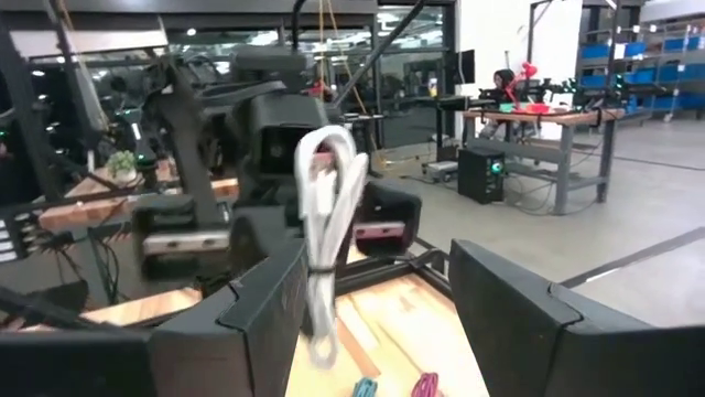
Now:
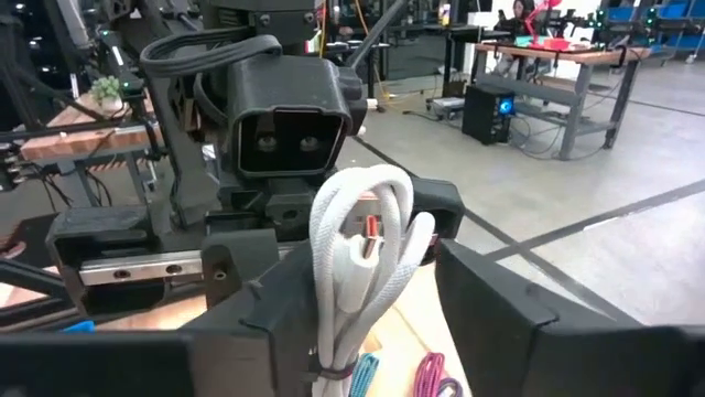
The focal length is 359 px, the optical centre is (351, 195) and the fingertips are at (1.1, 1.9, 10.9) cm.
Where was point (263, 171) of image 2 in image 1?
[274, 173]
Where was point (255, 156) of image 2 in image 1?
[268, 160]
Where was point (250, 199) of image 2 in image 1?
[264, 192]
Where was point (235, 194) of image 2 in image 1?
[253, 190]
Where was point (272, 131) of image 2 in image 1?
[280, 143]
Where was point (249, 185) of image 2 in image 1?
[263, 185]
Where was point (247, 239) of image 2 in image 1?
[263, 214]
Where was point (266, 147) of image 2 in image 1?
[276, 153]
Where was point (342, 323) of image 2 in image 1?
[321, 228]
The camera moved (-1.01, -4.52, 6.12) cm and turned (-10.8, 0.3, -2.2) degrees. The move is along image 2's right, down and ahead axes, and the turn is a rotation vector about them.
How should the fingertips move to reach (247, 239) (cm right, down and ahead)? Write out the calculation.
Same point in image 1: (263, 214)
Lens distortion: small
Corrected for the turn = (263, 214) rotated by (10.8, -0.3, 2.2) degrees = (261, 143)
Parallax in y = 143 − 239 = -96 px
Pixels from centre = 143 − 195 = -52 px
Depth = (focal length × move down − pixels from centre × move ahead) ÷ parallax = (359 × (-4.52) − (-52) × 6.12) ÷ (-96) = (-1622.68 − (-318.24)) ÷ (-96) = -1304.44 ÷ (-96) = 13.6 cm
Right of the camera = (x − centre x) × depth ÷ focal length = (247 − 351) × 13.6 ÷ 359 = -3.9 cm
Down from the camera = (y − centre y) × depth ÷ focal length = (239 − 195) × 13.6 ÷ 359 = 1.7 cm
From the fingertips = (right, down, depth) − fingertips = (-3.9, 1.7, 13.6) − (1.1, 1.9, 10.9) = (-5.0, -0.2, 2.7) cm
Would the fingertips close on that exact spot? no
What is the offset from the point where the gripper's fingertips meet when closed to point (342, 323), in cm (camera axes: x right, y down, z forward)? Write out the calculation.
Same point in image 1: (321, 228)
Lens distortion: small
Corrected for the turn = (321, 228) rotated by (10.8, -0.3, 2.2) degrees = (319, 159)
Parallax in y = 159 − 323 = -164 px
Pixels from centre = 159 − 195 = -36 px
Depth = (focal length × move down − pixels from centre × move ahead) ÷ parallax = (359 × (-4.52) − (-36) × 6.12) ÷ (-164) = (-1622.68 − (-220.32)) ÷ (-164) = -1402.36 ÷ (-164) = 8.6 cm
Right of the camera = (x − centre x) × depth ÷ focal length = (342 − 351) × 8.6 ÷ 359 = -0.2 cm
Down from the camera = (y − centre y) × depth ÷ focal length = (323 − 195) × 8.6 ÷ 359 = 3.1 cm
From the fingertips = (right, down, depth) − fingertips = (-0.2, 3.1, 8.6) − (1.1, 1.9, 10.9) = (-1.3, 1.2, -2.3) cm
Would the fingertips close on that exact spot? maybe
